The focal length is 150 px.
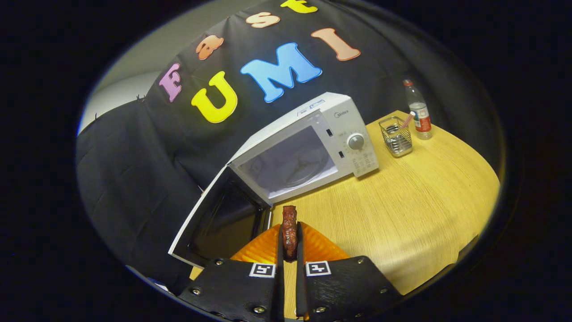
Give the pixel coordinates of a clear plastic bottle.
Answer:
(418, 111)

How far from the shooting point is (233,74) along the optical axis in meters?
0.598

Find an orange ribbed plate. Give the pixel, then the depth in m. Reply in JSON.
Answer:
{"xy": [319, 246], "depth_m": 0.095}

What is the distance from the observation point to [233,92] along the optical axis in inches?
25.94

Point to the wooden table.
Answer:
(420, 205)

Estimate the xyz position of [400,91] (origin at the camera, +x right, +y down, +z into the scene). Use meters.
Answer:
(0.591, -0.462, 0.504)

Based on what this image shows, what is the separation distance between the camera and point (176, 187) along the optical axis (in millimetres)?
773

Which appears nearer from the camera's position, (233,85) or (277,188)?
(277,188)

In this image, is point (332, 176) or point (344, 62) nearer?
point (332, 176)

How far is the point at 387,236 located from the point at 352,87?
0.725 meters

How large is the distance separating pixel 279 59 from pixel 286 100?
273mm

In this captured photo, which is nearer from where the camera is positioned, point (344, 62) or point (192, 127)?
point (344, 62)

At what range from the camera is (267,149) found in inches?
14.16

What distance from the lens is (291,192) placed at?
440mm

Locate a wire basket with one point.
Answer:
(396,136)

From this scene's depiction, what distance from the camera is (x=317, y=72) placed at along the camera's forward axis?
56.8cm

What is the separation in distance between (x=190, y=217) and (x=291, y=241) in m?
0.197

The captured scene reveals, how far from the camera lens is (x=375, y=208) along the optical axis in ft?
0.860

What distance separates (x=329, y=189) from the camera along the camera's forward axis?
1.298 feet

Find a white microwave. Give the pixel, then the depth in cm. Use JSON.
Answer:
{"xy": [328, 134], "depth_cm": 31.3}

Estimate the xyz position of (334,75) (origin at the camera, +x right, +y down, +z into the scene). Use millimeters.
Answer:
(222, -518, 563)

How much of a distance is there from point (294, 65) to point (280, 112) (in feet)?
0.983
